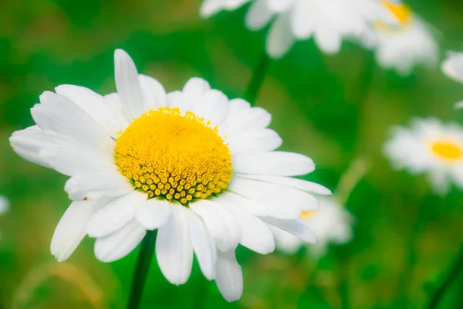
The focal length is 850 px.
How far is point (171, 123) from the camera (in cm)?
13.6
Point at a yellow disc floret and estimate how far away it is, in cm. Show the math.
Location: (174, 155)
Edge pixels: (116, 140), (231, 172)
Size in pixels = √((231 - 116)² + (172 - 140)²) = 119 px
Real size ≈ 1.9 cm
Distance = focal length × real size / size in pixels = 850 × 1.9 / 119 = 13.6 cm
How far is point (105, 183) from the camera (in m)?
0.121
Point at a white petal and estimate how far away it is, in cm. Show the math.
Location: (290, 183)
Edge pixels: (235, 174), (330, 191)
Size in pixels = √((330 - 235)² + (191 - 174)²) = 97 px
Real size ≈ 1.5 cm
Distance = focal length × real size / size in pixels = 850 × 1.5 / 97 = 13.1 cm
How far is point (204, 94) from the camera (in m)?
0.152
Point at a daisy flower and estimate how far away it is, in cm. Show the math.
Location: (167, 174)
Edge pixels: (15, 133), (313, 235)
Size in pixels = √((313 - 15)² + (235 - 133)²) = 315 px
Real size ≈ 4.8 cm
Distance = focal length × real size / size in pixels = 850 × 4.8 / 315 = 13.0 cm
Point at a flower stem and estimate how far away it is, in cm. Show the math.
Location: (257, 79)
Edge pixels: (248, 101), (266, 54)
Size in pixels = √((266 - 248)² + (101 - 54)²) = 50 px
Real size ≈ 1.0 cm
Distance = focal length × real size / size in pixels = 850 × 1.0 / 50 = 17.0 cm
